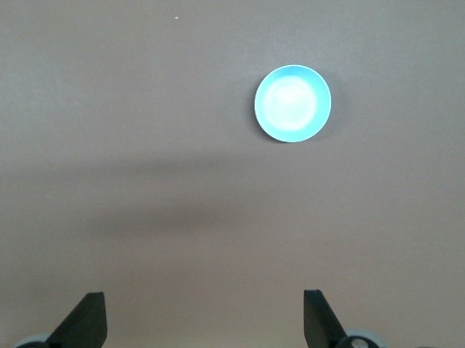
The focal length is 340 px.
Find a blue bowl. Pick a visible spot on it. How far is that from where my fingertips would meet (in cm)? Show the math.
Where the fingertips would meet: at (205, 296), depth ≈ 16.4 cm
Blue bowl: at (293, 96), depth ≈ 56.5 cm
Forward = object depth − fingertip depth = 56.5 − 16.4 = 40.1 cm
Right of the fingertips ≈ 12.2 cm
Down from the fingertips ≈ -19.0 cm
Distance = √(forward² + right² + down²) = √(40.1² + 12.2² + (-19.0)²) = 46.0 cm
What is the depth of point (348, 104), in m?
0.566
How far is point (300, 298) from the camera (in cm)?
63.8
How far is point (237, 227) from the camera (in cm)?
61.9
